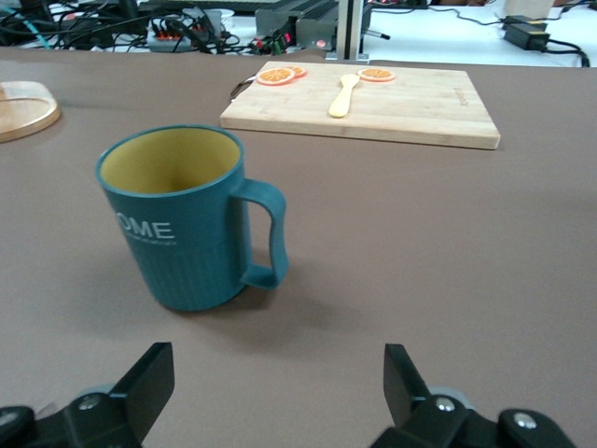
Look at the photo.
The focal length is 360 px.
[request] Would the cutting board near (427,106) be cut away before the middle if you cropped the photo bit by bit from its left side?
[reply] no
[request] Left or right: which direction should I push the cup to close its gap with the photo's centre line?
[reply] right
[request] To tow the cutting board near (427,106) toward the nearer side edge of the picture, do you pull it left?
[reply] no
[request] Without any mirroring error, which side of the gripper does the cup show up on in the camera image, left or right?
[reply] left
